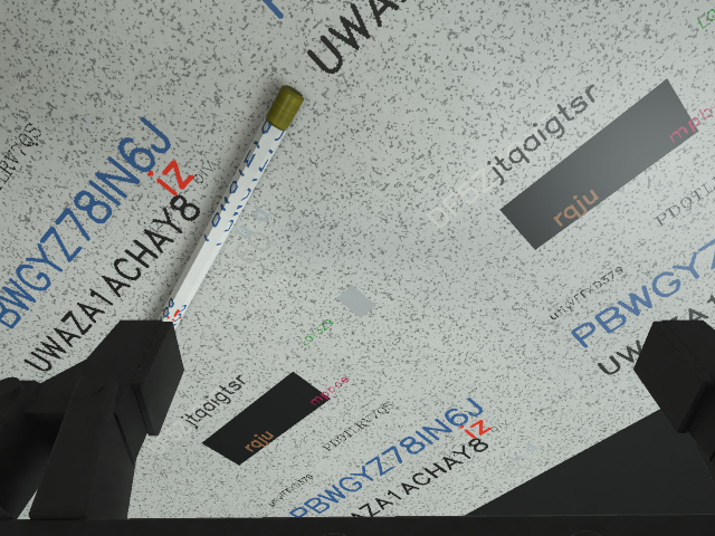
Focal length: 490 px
The pencil at pixel <234, 201> and the surface at <301, 176> sit about 2.7 cm from each other.
Between the surface at <515, 314> and the pencil at pixel <234, 201>, the greater distance from the camera belongs to the surface at <515, 314>.
When the surface at <89, 321> and the surface at <709, 72> are compared by distance to the camera, the closer is the surface at <709, 72>.
The straight-line distance between the surface at <89, 321> and the surface at <92, 279> is 2.3 cm.
The surface at <68, 160> appears at a camera distance of 18.2 cm.
The distance from the camera to the surface at <78, 293> is 21.1 cm.
The surface at <92, 279> lies at roughly 20.8 cm from the camera.
In this image, the depth of the surface at <301, 176> is roughly 18.7 cm.
